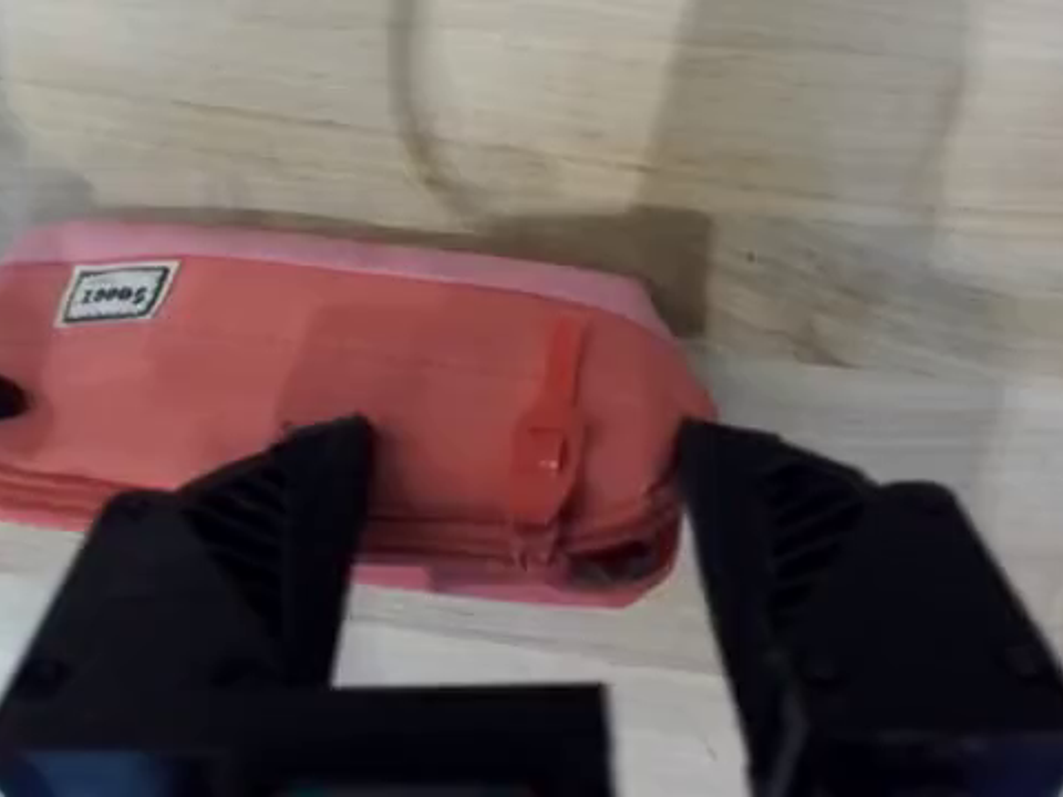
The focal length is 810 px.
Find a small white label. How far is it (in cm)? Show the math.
Position in the image: (118, 291)
Edge pixels: (65, 296), (169, 289)
Size in the image = √((169 − 65)² + (296 − 289)²) = 104 px
True size ≈ 3.1 cm
Distance = focal length × true size ÷ size in the image = 810 × 3.1 ÷ 104 = 24.1 cm
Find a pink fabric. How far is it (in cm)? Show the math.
Position in the image: (78, 242)
Edge pixels: (28, 233), (653, 305)
Size in the image = √((653 − 28)² + (305 − 233)²) = 629 px
True size ≈ 19.8 cm
Distance = focal length × true size ÷ size in the image = 810 × 19.8 ÷ 629 = 25.5 cm
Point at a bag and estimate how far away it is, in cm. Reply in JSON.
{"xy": [187, 339], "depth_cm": 22.8}
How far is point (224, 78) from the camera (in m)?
0.24
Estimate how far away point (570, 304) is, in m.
0.23
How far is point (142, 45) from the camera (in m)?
0.24
